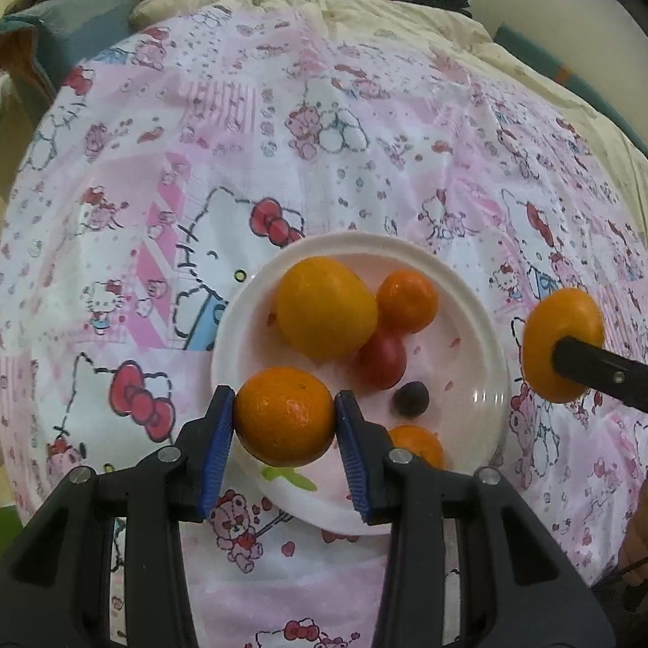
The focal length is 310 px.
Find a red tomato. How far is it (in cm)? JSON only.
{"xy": [380, 363], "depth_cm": 17.9}
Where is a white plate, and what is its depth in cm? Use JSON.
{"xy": [457, 356], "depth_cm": 20.1}
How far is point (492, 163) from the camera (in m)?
0.286
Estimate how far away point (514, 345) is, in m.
0.191
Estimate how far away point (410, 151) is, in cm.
28.3
